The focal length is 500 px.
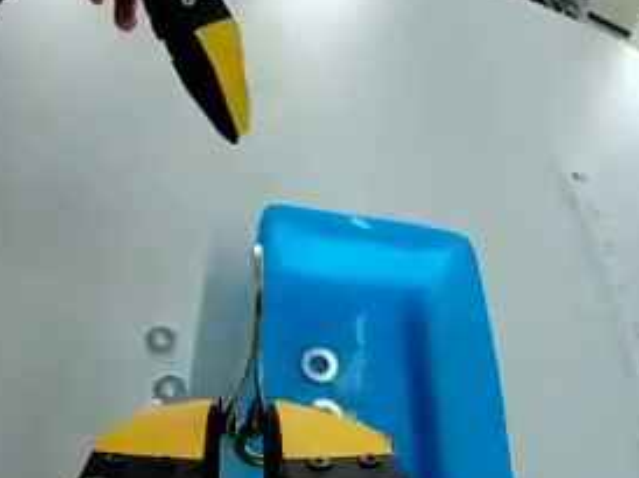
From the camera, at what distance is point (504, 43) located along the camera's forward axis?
0.59 m

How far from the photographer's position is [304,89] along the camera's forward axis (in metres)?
0.40

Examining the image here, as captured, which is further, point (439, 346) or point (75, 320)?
point (439, 346)

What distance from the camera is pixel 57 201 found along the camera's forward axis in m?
0.27

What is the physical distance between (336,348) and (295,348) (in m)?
0.02

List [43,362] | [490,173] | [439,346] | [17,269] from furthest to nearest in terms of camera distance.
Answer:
[490,173] > [439,346] > [17,269] > [43,362]

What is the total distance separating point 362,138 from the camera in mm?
385

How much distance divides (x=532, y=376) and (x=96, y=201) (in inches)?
11.79

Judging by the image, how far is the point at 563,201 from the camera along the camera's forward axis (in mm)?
416

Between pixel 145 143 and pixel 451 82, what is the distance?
32.1cm

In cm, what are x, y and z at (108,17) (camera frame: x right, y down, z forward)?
(-19.5, -20.7, 39.8)

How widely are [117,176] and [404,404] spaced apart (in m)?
0.22

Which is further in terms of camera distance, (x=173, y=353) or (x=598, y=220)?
(x=598, y=220)

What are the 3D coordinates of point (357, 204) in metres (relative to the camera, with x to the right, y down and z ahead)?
(0.027, -0.024, 0.340)

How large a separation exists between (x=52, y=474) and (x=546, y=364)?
0.30 metres

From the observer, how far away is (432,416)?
0.833 ft

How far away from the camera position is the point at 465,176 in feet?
1.29

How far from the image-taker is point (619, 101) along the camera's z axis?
2.014 ft

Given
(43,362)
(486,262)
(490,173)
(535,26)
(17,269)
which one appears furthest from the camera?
(535,26)

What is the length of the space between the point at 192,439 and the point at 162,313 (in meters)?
0.17

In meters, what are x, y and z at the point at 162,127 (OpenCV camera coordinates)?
(-0.111, -0.079, 0.331)

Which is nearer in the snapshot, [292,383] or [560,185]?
[292,383]

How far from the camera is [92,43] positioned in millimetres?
368
